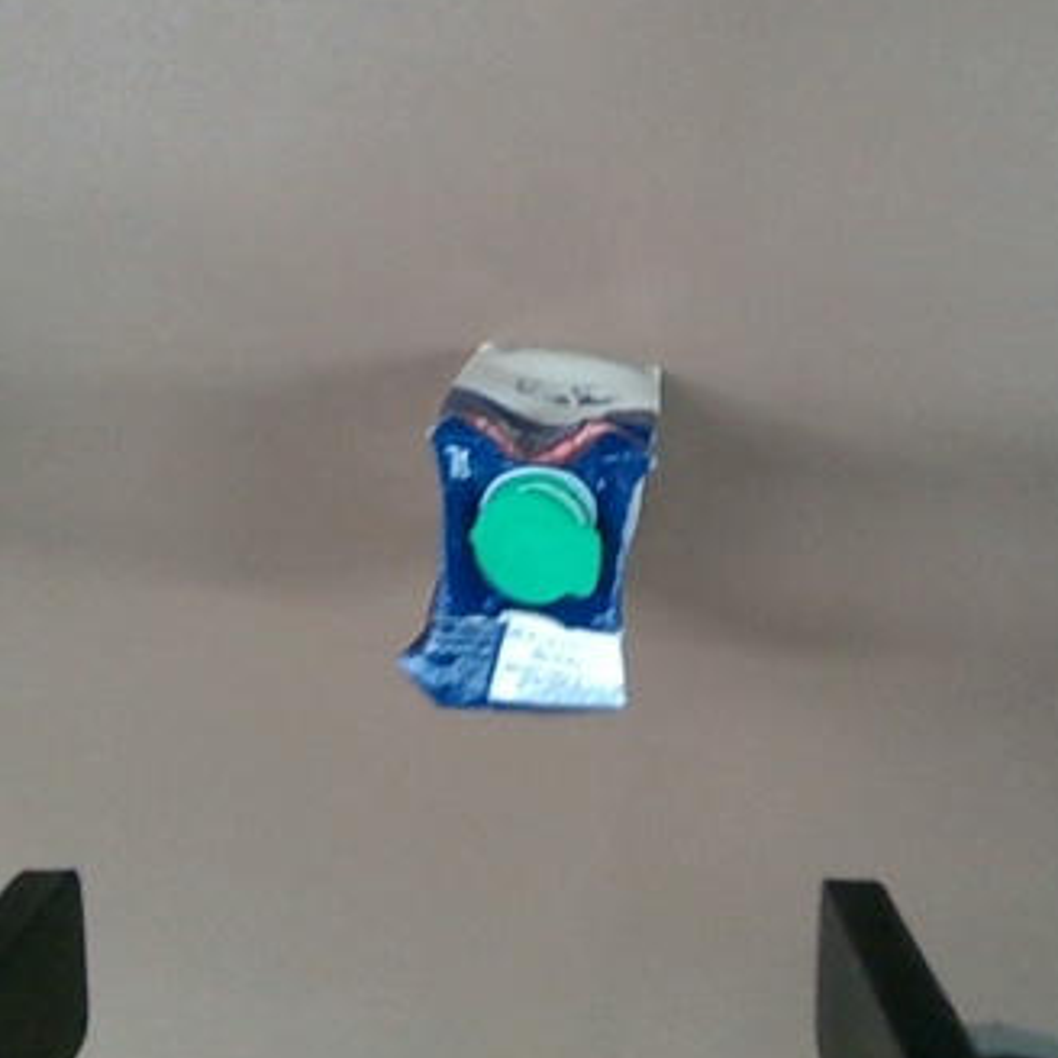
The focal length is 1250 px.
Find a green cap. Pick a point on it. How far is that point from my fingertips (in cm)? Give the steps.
Where the fingertips would meet: at (464, 911), depth ≈ 16.4 cm
Green cap: at (533, 540), depth ≈ 34.3 cm
Forward = object depth - fingertip depth = 34.3 - 16.4 = 17.9 cm
Right of the fingertips ≈ 0.7 cm
Down from the fingertips ≈ -3.7 cm
Distance = sqrt(forward^2 + right^2 + down^2) = sqrt(17.9^2 + 0.7^2 + (-3.7)^2) = 18.3 cm
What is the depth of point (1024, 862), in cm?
56.0
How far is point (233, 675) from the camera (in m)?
0.562
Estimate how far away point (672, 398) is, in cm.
51.8
